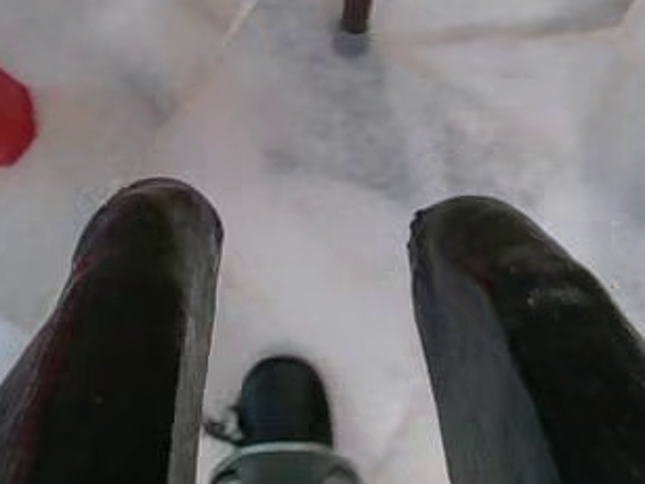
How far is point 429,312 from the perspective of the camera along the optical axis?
0.314 feet

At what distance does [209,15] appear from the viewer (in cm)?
65.9

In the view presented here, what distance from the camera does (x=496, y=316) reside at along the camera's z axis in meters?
0.072

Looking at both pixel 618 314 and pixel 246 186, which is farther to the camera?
pixel 246 186

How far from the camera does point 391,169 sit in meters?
0.654

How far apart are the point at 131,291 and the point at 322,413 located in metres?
0.565

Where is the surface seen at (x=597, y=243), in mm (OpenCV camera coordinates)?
(210, 0, 658)

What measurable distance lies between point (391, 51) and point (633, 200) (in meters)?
0.219

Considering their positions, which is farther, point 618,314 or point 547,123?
point 547,123

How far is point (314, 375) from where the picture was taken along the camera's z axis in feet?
2.092

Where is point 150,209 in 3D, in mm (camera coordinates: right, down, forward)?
(-18, -3, 87)

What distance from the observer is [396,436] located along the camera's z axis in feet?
2.114

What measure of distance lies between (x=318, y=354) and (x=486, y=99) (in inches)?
9.28

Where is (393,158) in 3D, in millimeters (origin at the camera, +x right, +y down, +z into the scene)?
(55, -65, 654)

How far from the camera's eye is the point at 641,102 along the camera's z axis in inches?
26.12

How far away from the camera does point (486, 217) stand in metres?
0.091

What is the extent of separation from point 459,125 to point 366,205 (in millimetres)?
95

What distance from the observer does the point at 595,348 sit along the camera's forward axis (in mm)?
68

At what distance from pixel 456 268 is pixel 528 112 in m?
0.603

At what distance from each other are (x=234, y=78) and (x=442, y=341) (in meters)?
0.591
